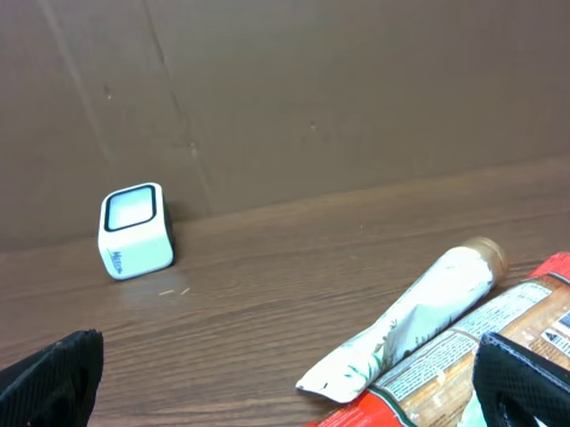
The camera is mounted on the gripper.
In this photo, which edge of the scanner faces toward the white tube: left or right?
right
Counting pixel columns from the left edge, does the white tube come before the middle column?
no
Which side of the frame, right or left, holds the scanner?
left
